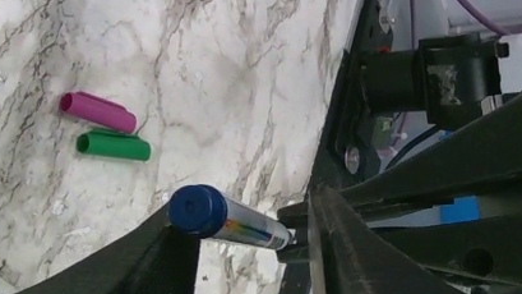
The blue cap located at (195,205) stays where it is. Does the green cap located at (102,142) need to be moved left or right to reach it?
right
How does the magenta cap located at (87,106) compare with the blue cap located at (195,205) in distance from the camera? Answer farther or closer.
farther
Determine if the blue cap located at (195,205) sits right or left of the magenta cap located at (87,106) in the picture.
right
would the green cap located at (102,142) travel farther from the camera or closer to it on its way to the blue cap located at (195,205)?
closer
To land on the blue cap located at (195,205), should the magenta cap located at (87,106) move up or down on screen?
down
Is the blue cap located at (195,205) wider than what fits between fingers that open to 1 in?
No.
